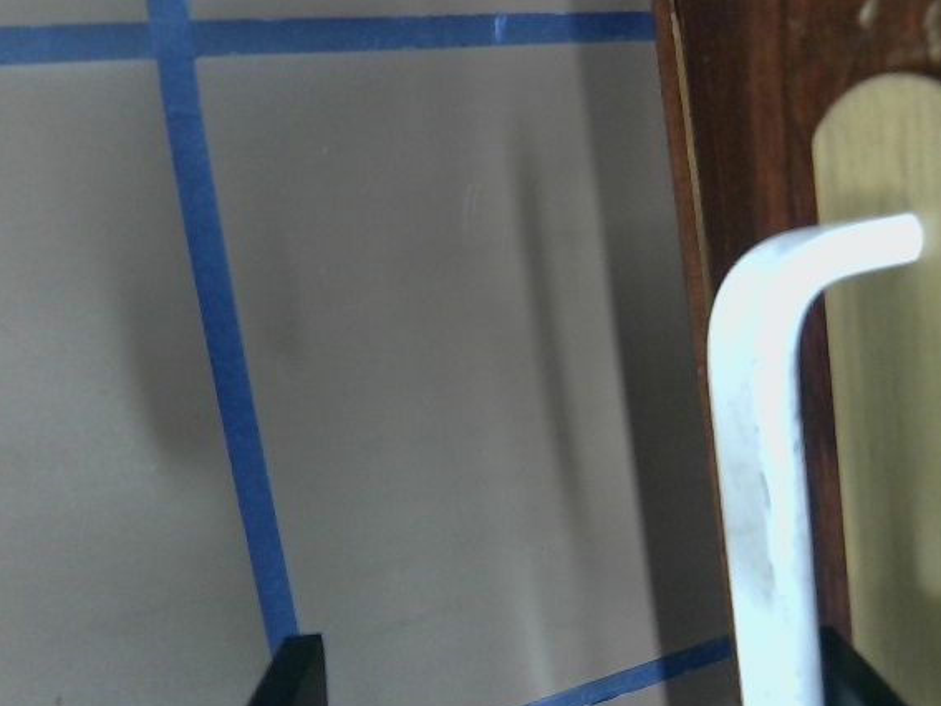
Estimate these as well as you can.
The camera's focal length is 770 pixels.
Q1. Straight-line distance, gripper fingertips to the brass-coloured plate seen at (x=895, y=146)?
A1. 120 mm

